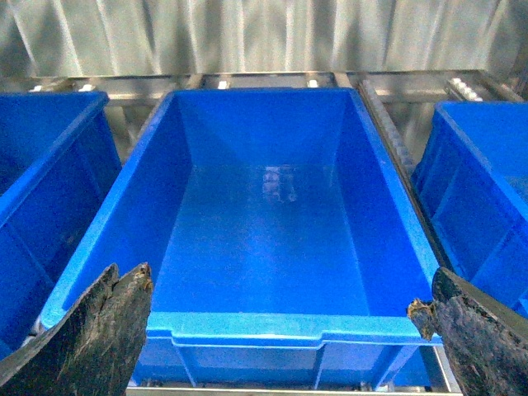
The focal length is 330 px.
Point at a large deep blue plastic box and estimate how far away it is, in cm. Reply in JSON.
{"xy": [262, 204], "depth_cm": 64.7}
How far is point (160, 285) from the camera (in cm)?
49.8
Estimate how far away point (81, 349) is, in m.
0.070
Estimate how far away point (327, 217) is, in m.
0.611
